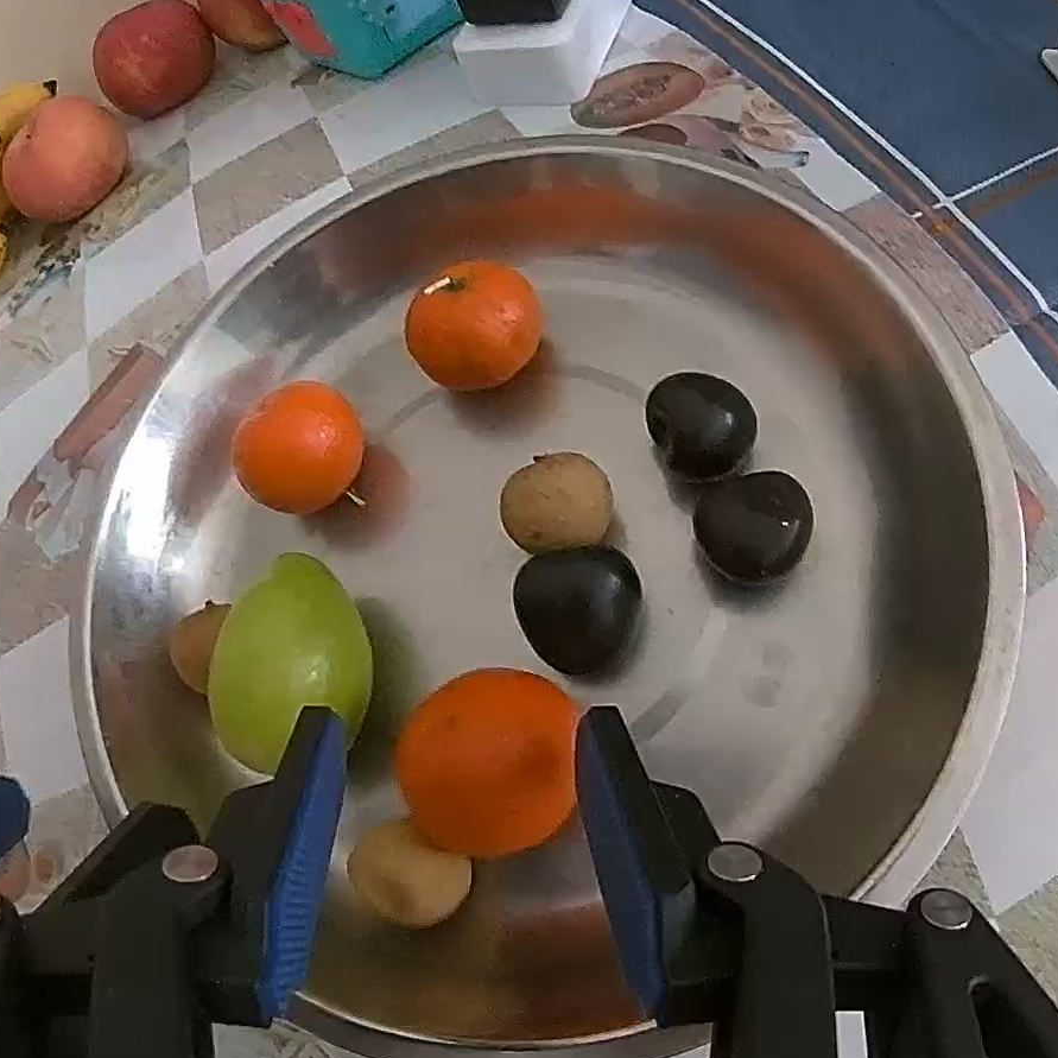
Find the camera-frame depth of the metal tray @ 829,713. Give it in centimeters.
Around 14.1 cm.
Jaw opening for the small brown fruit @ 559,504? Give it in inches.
Around 1.0 in, I'd say.
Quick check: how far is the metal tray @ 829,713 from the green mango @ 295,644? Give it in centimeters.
I get 11.9 cm.
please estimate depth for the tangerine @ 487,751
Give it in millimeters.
That's 127 mm.
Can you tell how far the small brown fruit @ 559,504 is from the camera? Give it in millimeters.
Its depth is about 156 mm.
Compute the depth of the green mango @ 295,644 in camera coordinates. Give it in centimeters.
Somewhere near 15.7 cm.
